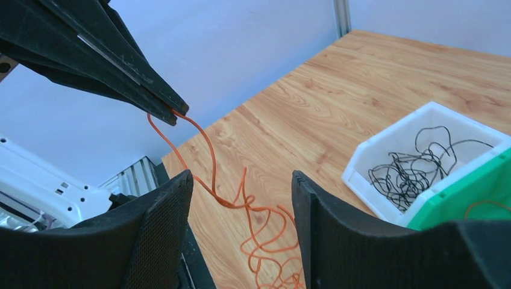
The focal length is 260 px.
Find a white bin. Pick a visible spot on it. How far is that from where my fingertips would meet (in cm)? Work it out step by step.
Where the fingertips would meet: at (242, 177), depth ≈ 14.9 cm
White bin: at (395, 139), depth ≈ 40.3 cm
Ahead = object depth - fingertip depth = 40.3 - 14.9 = 25.4 cm
Right of the fingertips ≈ 22.8 cm
Down from the fingertips ≈ -2.4 cm
Total distance = sqrt(ahead^2 + right^2 + down^2) = sqrt(25.4^2 + 22.8^2 + (-2.4)^2) = 34.2 cm
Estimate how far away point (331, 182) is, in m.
0.460
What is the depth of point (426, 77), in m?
0.553
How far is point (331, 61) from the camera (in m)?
0.731
